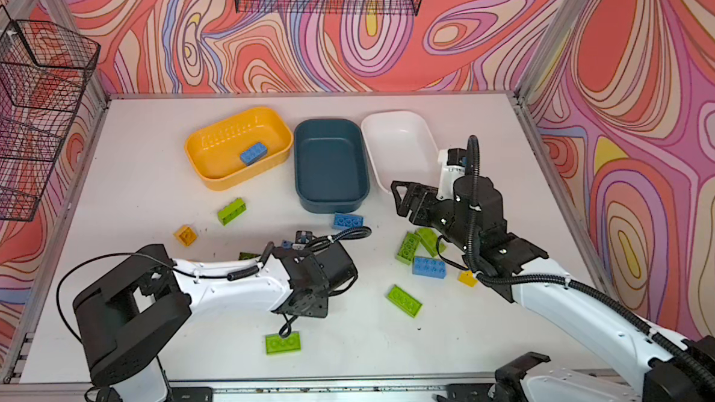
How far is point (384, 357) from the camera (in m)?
0.814
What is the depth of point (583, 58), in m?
1.058
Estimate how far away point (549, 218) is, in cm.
100.9
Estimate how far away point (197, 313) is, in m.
0.503
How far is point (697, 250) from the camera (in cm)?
73.6
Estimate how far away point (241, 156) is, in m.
1.089
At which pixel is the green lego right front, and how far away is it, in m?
(409, 304), 0.863 m
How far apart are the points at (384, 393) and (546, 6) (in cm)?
95.5
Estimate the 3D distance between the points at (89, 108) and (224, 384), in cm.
82.9
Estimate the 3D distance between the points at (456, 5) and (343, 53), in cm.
30.3
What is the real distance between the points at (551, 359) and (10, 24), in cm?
108.1
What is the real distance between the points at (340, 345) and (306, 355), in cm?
6.9
